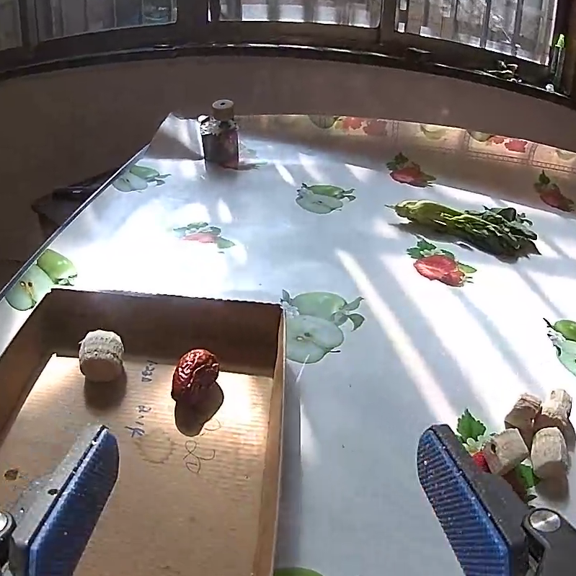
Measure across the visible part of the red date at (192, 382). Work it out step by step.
True span ≈ 4.1 cm
Edge pixels: (185, 403), (204, 348)
Apparent span = √((204 − 185)² + (403 − 348)²) = 58 px
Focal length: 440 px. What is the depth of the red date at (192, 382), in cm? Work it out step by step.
Depth = focal length × true span / apparent span = 440 × 4.1 / 58 = 31.1 cm
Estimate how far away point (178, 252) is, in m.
0.470
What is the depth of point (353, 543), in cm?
23.2
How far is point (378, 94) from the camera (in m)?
1.199
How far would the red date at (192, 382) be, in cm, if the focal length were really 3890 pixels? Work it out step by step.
Depth = focal length × true span / apparent span = 3890 × 4.1 / 58 = 275.0 cm
